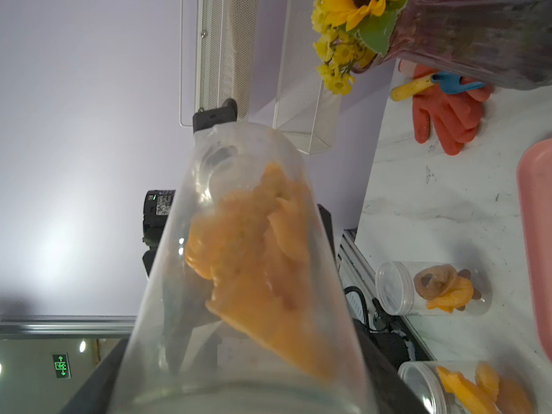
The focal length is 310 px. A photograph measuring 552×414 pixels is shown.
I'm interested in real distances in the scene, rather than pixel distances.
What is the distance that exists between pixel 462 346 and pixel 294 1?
1.954 feet

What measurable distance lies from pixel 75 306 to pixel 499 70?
0.990 meters

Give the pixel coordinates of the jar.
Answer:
(247, 289)

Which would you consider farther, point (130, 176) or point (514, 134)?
point (130, 176)

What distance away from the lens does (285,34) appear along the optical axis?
23.18 inches

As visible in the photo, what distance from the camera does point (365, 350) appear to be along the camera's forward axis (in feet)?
0.274

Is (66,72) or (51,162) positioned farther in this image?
(51,162)

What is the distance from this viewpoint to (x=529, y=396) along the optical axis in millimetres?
403

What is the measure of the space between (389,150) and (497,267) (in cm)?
29.2

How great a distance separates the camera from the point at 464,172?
18.90 inches

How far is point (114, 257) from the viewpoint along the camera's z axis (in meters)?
0.761

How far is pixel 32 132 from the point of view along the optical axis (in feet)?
1.954

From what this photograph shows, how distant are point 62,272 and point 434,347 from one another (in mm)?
834

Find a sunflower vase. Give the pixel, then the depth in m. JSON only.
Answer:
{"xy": [494, 33], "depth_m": 0.310}

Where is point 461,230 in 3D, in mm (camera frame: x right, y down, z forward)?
(263, 28, 487)

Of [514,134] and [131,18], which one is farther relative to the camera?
[131,18]

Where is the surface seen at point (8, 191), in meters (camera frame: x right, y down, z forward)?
(-0.623, -0.033, 0.642)

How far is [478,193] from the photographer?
458 mm

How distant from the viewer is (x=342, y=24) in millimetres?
274
